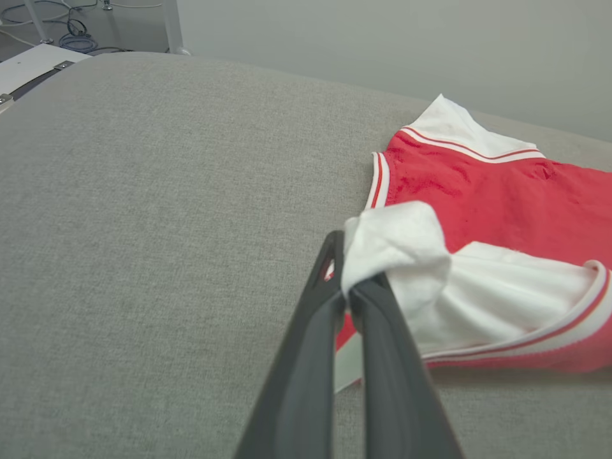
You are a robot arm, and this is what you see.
> Compared with point x=153, y=331, is point x=589, y=127 closer to the camera?
(A) Yes
(B) No
B
> Please report the distance between the lens and point x=438, y=46.
(A) 55.3 cm
(B) 214.9 cm
(C) 109.0 cm
(D) 423.7 cm
A
> point x=143, y=91 vs point x=252, y=61, which is further away
(A) point x=252, y=61
(B) point x=143, y=91
A
> How far back from the lens is point x=222, y=390?
(A) 18.1 cm
(B) 38.6 cm
A
> From the camera, how far is point x=305, y=201?
(A) 26.1 cm
(B) 41.4 cm
(C) 65.9 cm
A
> What's the distance between point x=143, y=91 and point x=305, y=201?
(A) 22.7 cm
(B) 48.4 cm
A
